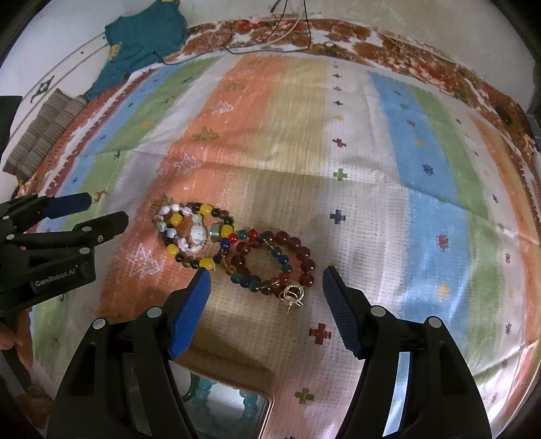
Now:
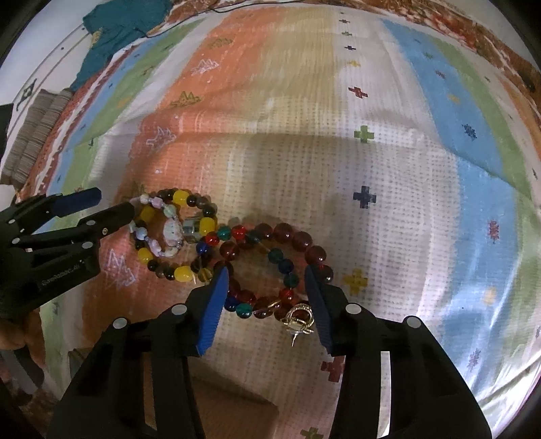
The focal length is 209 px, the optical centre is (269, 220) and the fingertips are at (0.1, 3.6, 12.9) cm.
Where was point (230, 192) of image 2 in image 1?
[244, 209]
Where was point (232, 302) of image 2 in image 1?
[246, 280]
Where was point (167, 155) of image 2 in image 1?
[194, 177]
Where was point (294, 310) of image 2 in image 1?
[289, 287]
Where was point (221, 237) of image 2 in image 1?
[240, 237]
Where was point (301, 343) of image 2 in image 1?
[293, 315]
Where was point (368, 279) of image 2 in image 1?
[339, 269]
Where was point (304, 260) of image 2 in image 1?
[295, 255]
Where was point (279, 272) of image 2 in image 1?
[279, 264]
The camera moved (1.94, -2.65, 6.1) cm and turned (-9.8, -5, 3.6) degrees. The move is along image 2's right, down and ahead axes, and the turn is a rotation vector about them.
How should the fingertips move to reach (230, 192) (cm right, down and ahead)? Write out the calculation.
In image 1: (244, 209)
Lens distortion: small
Without the rotation = (244, 209) rotated by (9.8, 5, -3.6) degrees = (260, 174)
Disparity in x = 260 - 230 = 30 px
Pixels from centre = 260 - 269 = -9 px
Depth = (focal length × move right - pixels from centre × move ahead) / disparity = (209 × 1.94 - (-9) × 6.1) / 30 = (405.46 - (-54.9)) / 30 = 460.36 / 30 = 15.3 cm
Right of the camera ≈ -3.0 cm
Down from the camera ≈ -2.1 cm
Offset = (right, down, depth) - fingertips = (-3.0, -2.1, 15.3) - (0.1, 3.6, 12.9) = (-3.1, -5.7, 2.4) cm
Would closing now pinch that exact spot? no
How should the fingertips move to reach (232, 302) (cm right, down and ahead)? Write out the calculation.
In image 1: (246, 280)
Lens distortion: small
Without the rotation = (246, 280) rotated by (9.8, 5, -3.6) degrees = (267, 243)
Disparity in y = 243 - 302 = -59 px
Pixels from centre = 243 - 220 = 23 px
Depth = (focal length × move down - pixels from centre × move ahead) / disparity = (209 × (-2.65) - 23 × 6.1) / (-59) = (-553.85 - 140.3) / (-59) = -694.15 / (-59) = 11.8 cm
Right of the camera ≈ -2.3 cm
Down from the camera ≈ 4.9 cm
Offset = (right, down, depth) - fingertips = (-2.3, 4.9, 11.8) - (0.1, 3.6, 12.9) = (-2.4, 1.3, -1.1) cm
Would closing now pinch that exact spot? maybe
